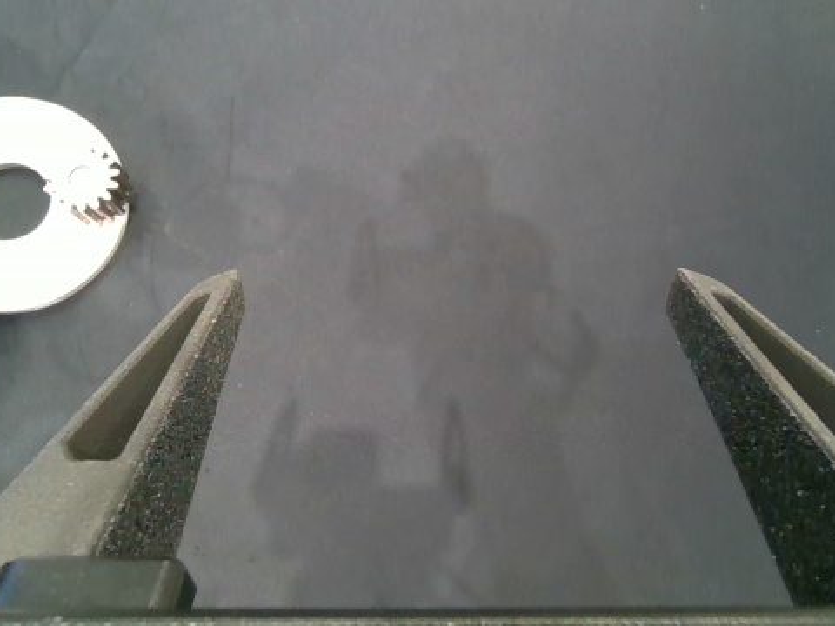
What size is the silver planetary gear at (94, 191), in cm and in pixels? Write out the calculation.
Real size: about 3.9 cm
Edges: (69, 210), (124, 170)
Size in pixels = sqrt((124 - 69)^2 + (210 - 170)^2) = 68 px
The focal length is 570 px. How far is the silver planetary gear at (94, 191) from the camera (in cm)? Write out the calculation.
Distance = focal length * real size / size in pixels = 570 * 3.9 / 68 = 32.7 cm
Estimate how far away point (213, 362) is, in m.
0.11
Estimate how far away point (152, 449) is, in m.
0.08
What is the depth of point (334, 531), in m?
0.34
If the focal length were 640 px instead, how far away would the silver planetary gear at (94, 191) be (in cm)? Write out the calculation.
Distance = focal length * real size / size in pixels = 640 * 3.9 / 68 = 36.7 cm
